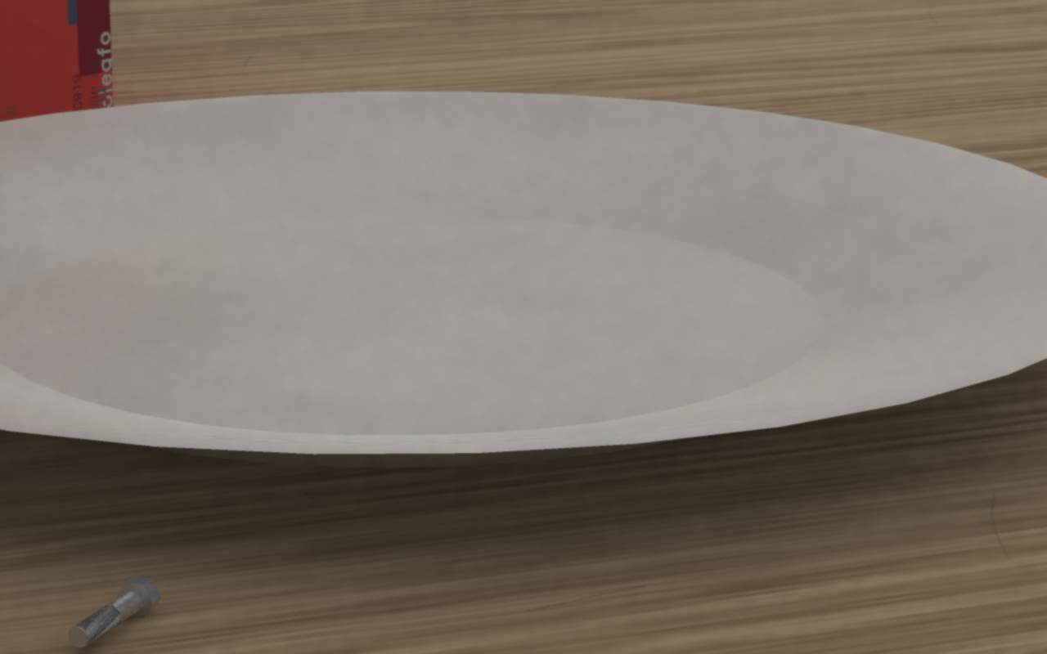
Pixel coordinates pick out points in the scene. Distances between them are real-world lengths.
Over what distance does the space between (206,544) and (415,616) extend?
4.2 centimetres

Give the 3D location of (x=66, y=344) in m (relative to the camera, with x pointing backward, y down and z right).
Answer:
(-0.536, 0.003, -0.076)

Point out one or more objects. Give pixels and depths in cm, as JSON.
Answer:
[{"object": "bolt", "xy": [125, 606], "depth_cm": 41.8}]

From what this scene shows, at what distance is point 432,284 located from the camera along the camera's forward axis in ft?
1.887

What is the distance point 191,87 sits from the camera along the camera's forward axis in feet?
2.525

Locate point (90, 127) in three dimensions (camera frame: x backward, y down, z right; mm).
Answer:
(-645, -40, -86)

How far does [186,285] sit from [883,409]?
0.435 ft

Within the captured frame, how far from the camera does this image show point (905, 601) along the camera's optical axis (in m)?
0.430

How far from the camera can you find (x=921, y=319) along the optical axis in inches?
20.93

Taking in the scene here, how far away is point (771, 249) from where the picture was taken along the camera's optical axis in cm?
59.4

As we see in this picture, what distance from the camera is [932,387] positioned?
46.3cm

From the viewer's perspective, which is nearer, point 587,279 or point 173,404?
point 173,404

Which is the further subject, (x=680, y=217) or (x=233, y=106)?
(x=233, y=106)

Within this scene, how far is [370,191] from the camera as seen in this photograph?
633 mm

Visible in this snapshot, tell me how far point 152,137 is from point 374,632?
0.245 m

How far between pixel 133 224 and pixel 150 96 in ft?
0.503

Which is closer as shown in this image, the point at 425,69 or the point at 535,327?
the point at 535,327

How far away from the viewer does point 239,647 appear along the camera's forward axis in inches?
16.27
